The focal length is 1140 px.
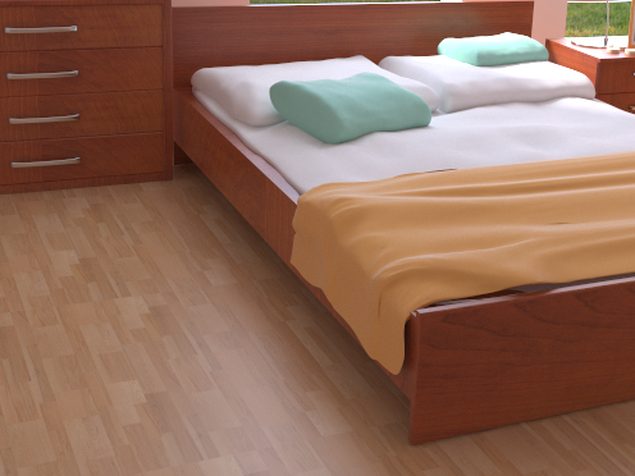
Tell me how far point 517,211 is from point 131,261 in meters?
1.13

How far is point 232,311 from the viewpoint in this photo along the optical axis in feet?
9.66

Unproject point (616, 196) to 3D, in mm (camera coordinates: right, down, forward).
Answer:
(756, -103, 2819)

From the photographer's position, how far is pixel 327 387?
2583 millimetres

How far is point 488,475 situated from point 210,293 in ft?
3.45

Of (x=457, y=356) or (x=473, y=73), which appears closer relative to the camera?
(x=457, y=356)

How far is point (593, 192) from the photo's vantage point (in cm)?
283

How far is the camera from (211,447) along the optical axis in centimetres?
235

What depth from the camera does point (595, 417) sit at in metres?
2.46

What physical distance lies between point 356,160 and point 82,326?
2.76ft

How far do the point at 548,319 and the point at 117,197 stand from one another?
70.6 inches

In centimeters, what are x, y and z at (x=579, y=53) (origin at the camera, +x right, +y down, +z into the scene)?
(97, -69, 412)

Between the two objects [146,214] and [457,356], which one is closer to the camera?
[457,356]

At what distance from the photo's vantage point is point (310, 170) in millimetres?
3042

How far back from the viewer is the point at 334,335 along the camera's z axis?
282 cm

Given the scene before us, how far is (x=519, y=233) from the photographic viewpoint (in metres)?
2.58

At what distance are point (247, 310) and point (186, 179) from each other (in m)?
1.08

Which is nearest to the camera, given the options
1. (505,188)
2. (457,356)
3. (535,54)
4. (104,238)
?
(457,356)

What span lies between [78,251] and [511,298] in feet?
4.75

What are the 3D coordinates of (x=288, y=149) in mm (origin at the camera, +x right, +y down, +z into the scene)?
(-80, -252, 3225)

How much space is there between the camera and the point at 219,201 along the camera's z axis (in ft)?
12.2

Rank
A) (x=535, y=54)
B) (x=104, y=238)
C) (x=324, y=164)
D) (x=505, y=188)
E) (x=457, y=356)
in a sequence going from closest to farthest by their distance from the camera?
(x=457, y=356) → (x=505, y=188) → (x=324, y=164) → (x=104, y=238) → (x=535, y=54)

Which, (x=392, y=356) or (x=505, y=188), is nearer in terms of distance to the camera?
(x=392, y=356)
